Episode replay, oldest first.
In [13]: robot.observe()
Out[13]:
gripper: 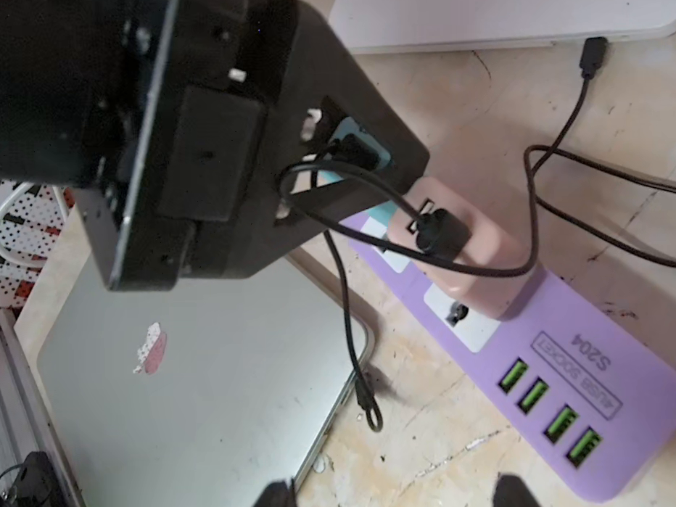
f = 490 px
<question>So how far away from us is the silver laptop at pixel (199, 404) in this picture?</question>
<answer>12.2 inches</answer>
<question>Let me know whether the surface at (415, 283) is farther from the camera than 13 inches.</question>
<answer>no</answer>
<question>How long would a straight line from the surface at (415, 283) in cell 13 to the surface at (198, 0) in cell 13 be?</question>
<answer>5.6 inches</answer>
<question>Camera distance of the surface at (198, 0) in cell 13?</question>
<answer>3.6 inches</answer>
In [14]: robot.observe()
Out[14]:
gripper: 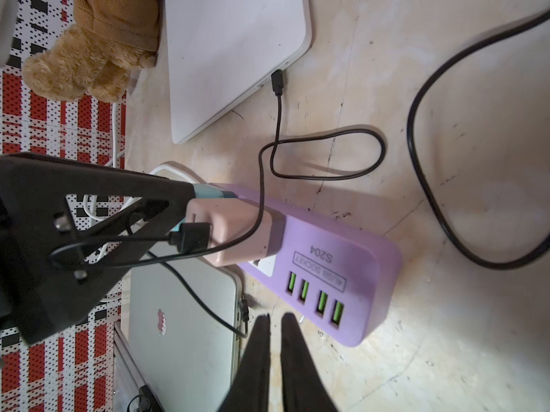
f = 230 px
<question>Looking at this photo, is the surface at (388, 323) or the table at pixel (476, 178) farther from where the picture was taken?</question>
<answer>the surface at (388, 323)</answer>
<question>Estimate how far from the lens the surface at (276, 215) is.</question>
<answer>5.4 inches</answer>
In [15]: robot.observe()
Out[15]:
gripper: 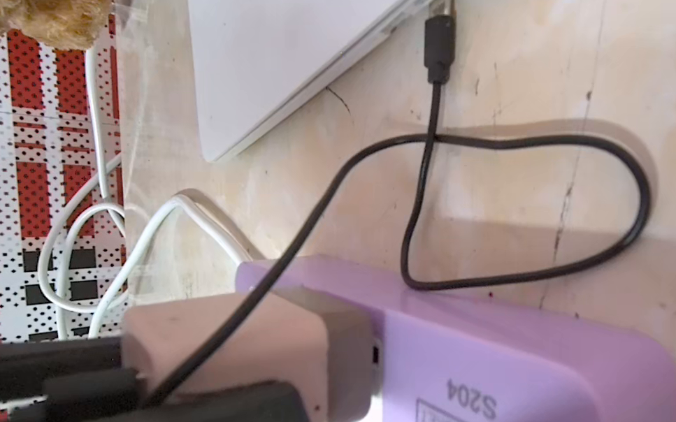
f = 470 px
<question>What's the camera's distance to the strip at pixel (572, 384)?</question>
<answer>2.7 inches</answer>
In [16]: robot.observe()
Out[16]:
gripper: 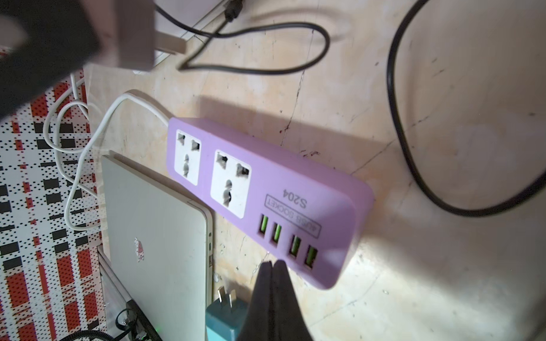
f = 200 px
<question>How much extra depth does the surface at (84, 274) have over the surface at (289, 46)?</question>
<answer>15.1 inches</answer>
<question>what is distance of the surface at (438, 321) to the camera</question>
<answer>3.9 inches</answer>
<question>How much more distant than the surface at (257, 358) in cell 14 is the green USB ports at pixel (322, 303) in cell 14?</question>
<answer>2.1 inches</answer>
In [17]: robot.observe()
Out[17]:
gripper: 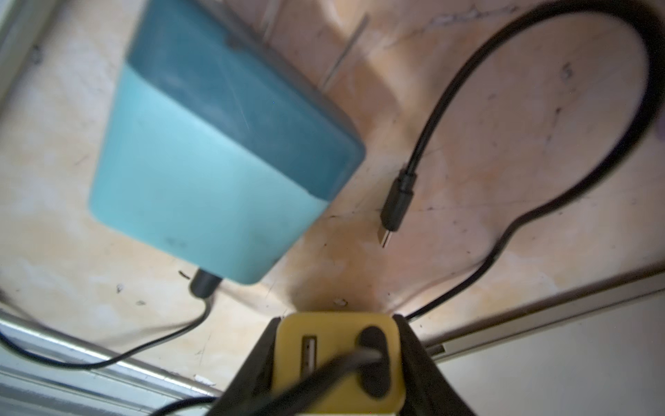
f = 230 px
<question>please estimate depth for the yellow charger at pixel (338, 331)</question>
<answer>3.1 inches</answer>
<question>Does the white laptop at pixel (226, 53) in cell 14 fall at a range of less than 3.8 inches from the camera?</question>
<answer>no</answer>
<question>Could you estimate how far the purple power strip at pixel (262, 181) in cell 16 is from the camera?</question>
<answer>4.4 inches</answer>
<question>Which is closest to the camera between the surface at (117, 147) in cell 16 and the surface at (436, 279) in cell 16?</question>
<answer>the surface at (436, 279) in cell 16</answer>
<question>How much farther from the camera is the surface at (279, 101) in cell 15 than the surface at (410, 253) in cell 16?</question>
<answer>3.8 inches</answer>
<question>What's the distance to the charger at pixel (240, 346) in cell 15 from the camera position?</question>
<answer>3.9 inches</answer>
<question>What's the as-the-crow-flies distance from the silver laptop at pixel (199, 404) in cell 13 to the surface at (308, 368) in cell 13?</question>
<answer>3.6 inches</answer>
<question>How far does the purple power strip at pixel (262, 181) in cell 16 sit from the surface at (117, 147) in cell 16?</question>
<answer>13.5 inches</answer>
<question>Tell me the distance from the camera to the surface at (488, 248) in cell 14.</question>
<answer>4.0 inches</answer>
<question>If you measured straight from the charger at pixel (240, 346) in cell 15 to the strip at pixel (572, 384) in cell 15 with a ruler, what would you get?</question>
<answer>2.5 inches</answer>
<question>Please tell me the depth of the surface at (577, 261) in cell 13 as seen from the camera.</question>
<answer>7.7 inches</answer>
